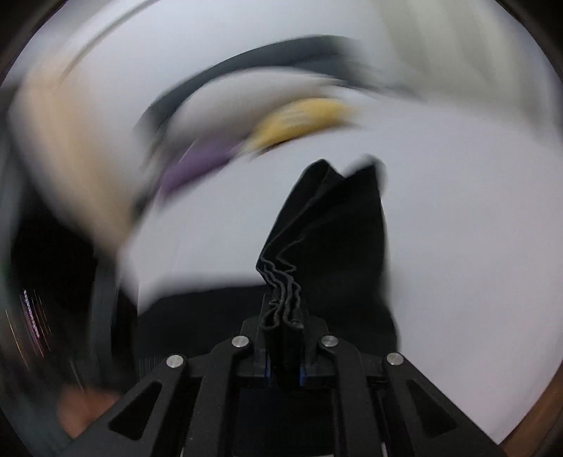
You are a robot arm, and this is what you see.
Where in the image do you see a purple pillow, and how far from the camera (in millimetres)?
(197, 165), 878 millimeters
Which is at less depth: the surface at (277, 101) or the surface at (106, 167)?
surface at (277, 101)
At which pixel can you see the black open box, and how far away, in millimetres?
No black open box in this image.
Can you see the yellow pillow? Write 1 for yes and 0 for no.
1
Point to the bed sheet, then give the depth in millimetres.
(457, 246), 187 millimeters
